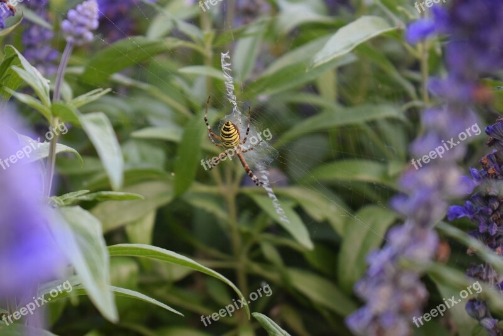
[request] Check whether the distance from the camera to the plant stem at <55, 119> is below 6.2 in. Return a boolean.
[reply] false
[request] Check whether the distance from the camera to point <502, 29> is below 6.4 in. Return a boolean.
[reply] false
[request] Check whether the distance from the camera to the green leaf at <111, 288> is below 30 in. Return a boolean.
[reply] true
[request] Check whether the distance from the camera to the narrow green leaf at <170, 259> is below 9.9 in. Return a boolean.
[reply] false
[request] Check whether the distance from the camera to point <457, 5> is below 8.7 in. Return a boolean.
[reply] false
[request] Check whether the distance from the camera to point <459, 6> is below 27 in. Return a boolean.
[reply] true
